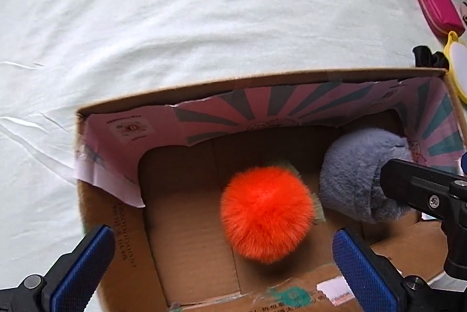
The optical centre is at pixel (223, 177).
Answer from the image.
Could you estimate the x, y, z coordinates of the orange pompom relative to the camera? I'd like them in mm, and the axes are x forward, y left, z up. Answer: (166, -27, -32)
